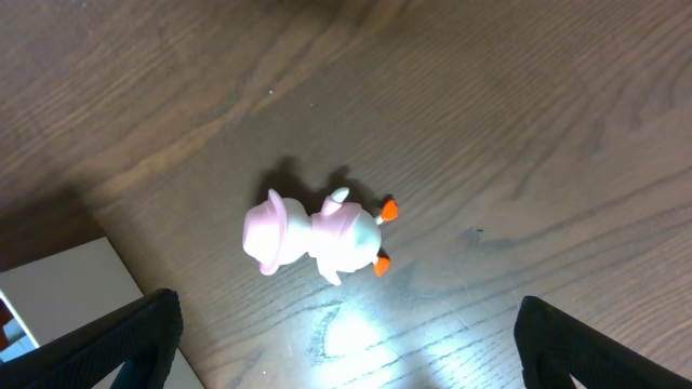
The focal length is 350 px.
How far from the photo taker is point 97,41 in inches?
11.59

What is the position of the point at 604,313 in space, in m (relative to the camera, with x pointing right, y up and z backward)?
(0.228, -0.105, -0.302)

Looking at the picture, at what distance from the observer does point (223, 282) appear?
315 millimetres

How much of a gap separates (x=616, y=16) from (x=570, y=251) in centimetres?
19.2

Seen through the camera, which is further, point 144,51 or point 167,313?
point 144,51

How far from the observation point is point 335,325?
31.5cm

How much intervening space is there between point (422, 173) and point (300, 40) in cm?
14.9

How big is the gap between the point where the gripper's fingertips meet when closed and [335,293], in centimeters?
22.3

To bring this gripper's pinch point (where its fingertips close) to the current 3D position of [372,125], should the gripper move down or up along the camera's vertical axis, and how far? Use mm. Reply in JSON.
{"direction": "up", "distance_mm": 91}

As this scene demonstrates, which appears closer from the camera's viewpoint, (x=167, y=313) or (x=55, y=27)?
(x=167, y=313)

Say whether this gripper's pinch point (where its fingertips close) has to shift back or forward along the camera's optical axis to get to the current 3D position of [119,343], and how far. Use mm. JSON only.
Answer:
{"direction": "back", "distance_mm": 21}

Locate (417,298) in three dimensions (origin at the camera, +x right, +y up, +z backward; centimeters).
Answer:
(6.6, -9.3, -30.8)

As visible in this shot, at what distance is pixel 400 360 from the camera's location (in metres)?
0.316

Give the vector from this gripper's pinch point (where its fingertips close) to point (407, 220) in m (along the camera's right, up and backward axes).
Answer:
(0.055, 0.011, -0.206)

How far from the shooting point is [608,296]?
301 millimetres

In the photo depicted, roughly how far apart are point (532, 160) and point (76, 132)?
392mm

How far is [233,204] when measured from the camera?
30.6 cm

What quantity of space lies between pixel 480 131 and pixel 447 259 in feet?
0.369

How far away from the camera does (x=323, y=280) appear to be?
31.0 centimetres

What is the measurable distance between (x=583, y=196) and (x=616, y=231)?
4.3 centimetres

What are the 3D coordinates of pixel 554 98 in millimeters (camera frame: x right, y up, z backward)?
(172, 77, -284)

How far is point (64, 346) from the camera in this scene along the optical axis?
0.067 meters

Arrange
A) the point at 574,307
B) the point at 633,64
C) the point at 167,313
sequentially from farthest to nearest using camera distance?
the point at 574,307 → the point at 633,64 → the point at 167,313

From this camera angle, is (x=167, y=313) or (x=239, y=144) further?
(x=239, y=144)

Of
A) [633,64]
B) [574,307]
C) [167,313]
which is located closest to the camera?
[167,313]

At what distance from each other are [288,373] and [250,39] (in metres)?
0.297

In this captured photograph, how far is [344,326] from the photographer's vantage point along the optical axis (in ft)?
1.031
